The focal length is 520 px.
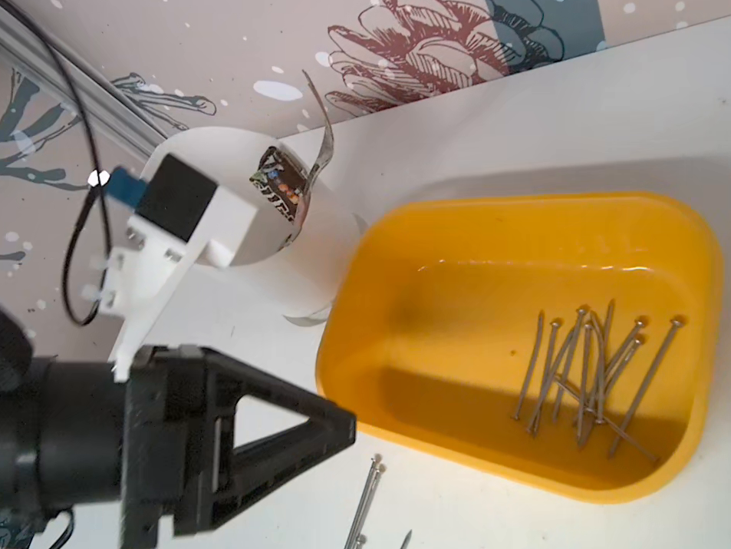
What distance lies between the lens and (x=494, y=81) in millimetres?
497

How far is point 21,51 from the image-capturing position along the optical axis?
2.098 feet

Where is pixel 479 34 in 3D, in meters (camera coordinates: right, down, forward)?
(0.106, -0.206, 0.490)

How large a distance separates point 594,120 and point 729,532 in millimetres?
282

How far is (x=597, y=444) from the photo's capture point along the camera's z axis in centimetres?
30.9

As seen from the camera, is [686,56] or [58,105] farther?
[58,105]

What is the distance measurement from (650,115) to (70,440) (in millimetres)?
414

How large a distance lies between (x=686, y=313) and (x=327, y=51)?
1.371ft

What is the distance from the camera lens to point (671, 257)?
317mm

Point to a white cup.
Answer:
(228, 175)

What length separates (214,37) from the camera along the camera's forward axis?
591 mm

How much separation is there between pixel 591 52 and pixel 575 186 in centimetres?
14.2

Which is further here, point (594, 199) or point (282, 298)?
point (282, 298)

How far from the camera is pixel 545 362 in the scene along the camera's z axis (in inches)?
13.63

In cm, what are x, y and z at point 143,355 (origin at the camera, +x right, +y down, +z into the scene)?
(-8.9, 3.0, 20.5)

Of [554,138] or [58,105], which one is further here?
[58,105]

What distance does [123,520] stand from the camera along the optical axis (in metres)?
0.177

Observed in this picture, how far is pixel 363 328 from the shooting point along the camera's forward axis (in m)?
0.405
